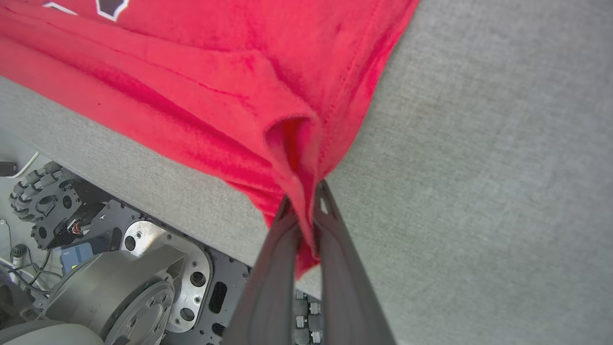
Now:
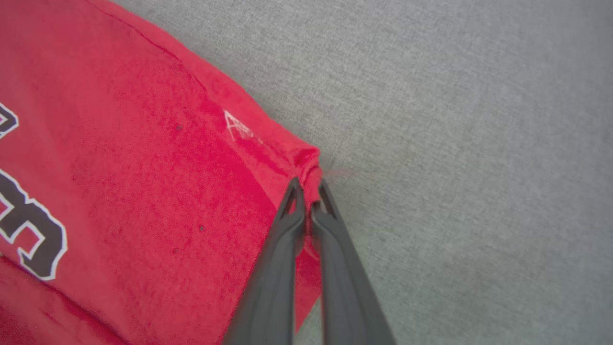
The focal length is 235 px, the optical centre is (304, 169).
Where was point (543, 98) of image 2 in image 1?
out of view
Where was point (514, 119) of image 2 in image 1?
out of view
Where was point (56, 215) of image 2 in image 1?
out of view
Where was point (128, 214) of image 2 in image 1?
out of view
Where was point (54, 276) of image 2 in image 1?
[131, 4]
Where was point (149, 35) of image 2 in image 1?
out of view
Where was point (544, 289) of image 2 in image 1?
out of view
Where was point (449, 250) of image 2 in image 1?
out of view
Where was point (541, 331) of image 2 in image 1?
out of view
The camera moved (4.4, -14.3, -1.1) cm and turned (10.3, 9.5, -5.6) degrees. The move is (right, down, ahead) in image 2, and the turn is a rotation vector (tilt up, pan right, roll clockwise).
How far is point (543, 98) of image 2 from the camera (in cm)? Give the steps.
Same point in image 1: out of view, so can't triangulate
Depth ≈ 15.0 cm
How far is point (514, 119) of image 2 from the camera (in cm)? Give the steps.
Same point in image 1: out of view, so can't triangulate
Depth ≈ 14.7 cm
